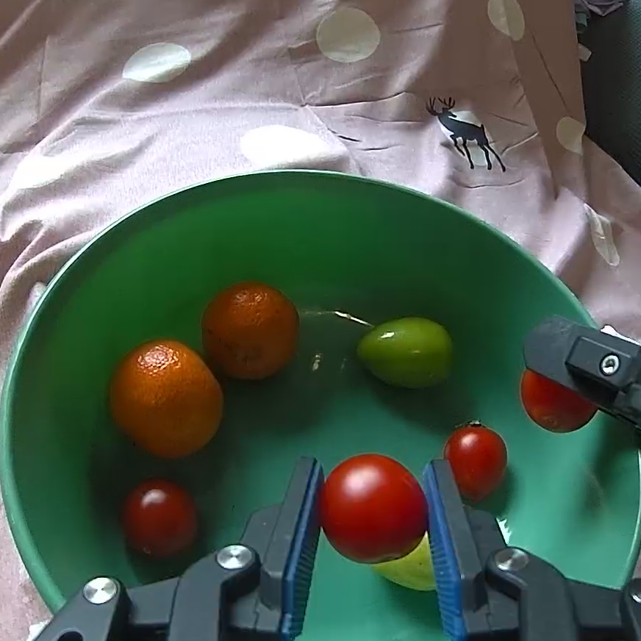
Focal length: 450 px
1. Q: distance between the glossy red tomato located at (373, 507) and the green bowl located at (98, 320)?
11.2 cm
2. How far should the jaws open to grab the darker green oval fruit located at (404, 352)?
4.4 cm
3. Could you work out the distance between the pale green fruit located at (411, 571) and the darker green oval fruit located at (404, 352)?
9.4 cm
